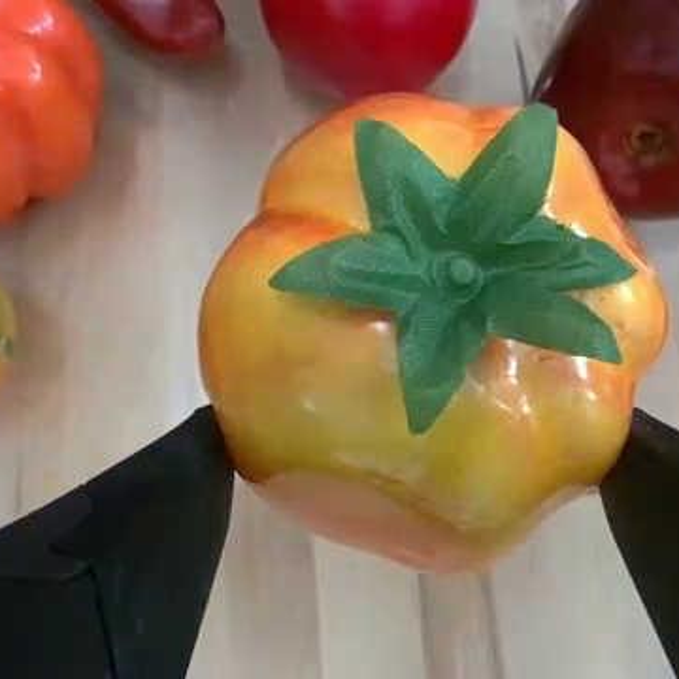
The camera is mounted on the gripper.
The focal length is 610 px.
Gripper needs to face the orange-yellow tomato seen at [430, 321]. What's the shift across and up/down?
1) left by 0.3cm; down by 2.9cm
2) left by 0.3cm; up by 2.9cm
2
